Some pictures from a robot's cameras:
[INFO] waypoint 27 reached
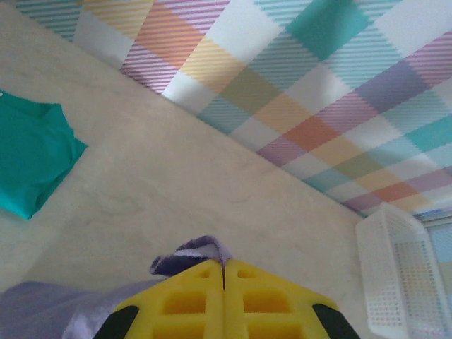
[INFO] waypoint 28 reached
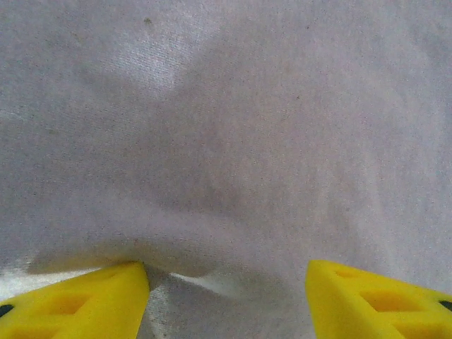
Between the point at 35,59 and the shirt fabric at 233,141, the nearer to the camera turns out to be the point at 35,59.
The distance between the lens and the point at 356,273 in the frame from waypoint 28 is 7.8 centimeters.
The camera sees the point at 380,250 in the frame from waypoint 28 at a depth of 13.2 centimeters.
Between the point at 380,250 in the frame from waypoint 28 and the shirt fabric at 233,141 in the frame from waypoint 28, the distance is 9.2 centimeters.
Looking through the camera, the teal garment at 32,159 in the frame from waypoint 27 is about 33.6 centimeters away.
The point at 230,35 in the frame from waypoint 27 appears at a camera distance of 43.3 centimeters.
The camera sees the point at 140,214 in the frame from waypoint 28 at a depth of 8.9 centimeters.
